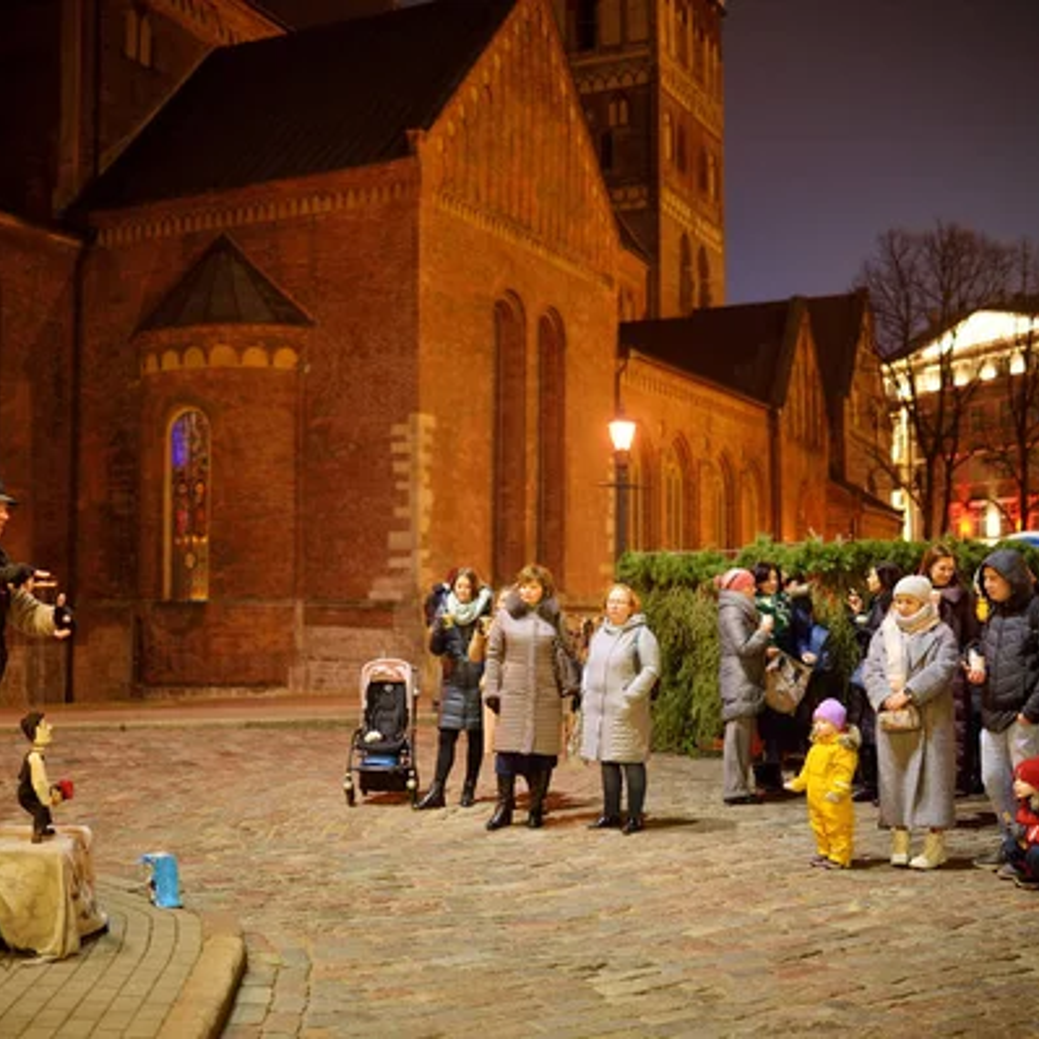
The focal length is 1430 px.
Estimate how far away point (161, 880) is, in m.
7.93
